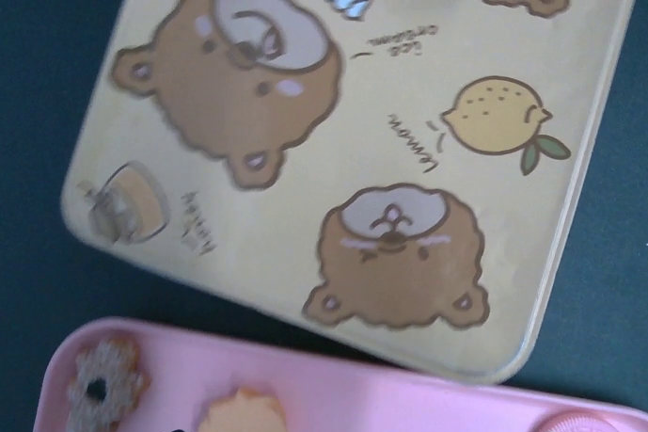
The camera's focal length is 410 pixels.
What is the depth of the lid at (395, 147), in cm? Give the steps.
Actual size ≈ 18.0 cm
Opposite edges: (103, 64), (577, 199)
Apparent size = √((577 - 103)² + (199 - 64)²) = 493 px
Depth = focal length × actual size / apparent size = 410 × 18.0 / 493 = 15.0 cm
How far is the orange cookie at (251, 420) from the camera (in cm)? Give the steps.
Actual size ≈ 3.9 cm
Opposite edges: (203, 420), (284, 420)
Apparent size = 284 - 203 = 81 px
Depth = focal length × actual size / apparent size = 410 × 3.9 / 81 = 19.7 cm
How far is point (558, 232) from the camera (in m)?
0.133
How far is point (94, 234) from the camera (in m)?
0.153
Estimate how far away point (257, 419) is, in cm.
19.1
